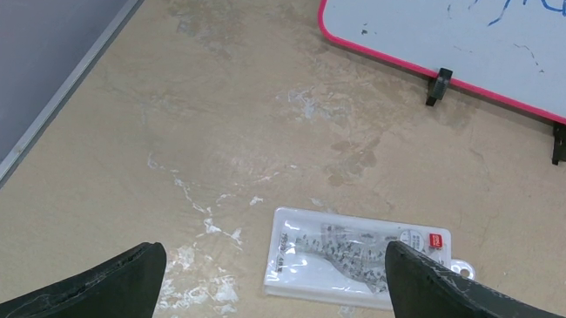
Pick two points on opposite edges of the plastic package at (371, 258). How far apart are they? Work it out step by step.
Real size ≈ 8.0 cm
Edge pixels: (365, 305), (376, 221)
Size in pixels = sqrt((376 - 365)^2 + (305 - 221)^2) = 85 px
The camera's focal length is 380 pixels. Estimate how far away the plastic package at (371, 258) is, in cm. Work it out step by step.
Distance = focal length * real size / size in pixels = 380 * 8.0 / 85 = 35.8 cm
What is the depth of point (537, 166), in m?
0.404
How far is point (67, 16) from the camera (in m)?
0.377
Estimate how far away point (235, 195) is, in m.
0.360
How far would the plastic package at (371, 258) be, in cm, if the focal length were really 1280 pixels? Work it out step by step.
Distance = focal length * real size / size in pixels = 1280 * 8.0 / 85 = 120.5 cm
